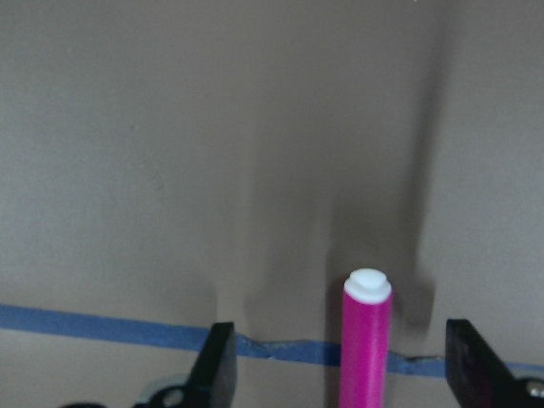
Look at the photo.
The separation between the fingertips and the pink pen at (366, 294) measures 1.1 in.
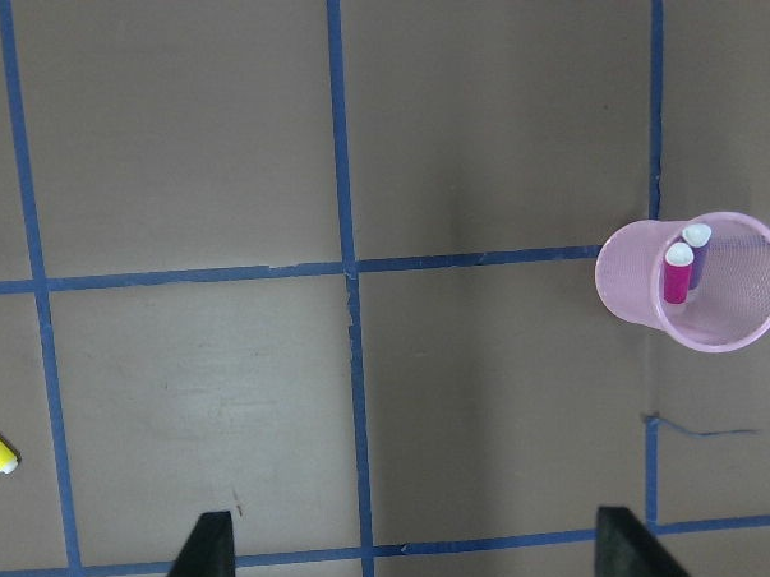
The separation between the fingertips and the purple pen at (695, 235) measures 11.2 in.
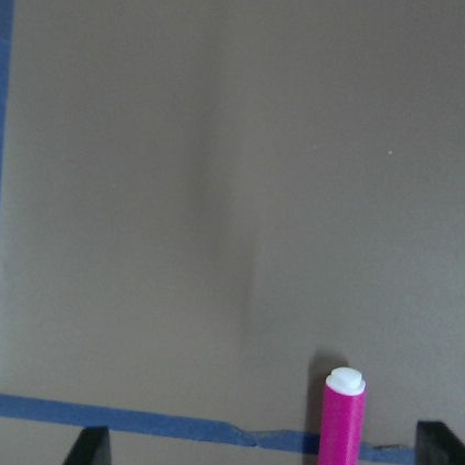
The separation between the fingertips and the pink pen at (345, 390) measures 2.0 in.
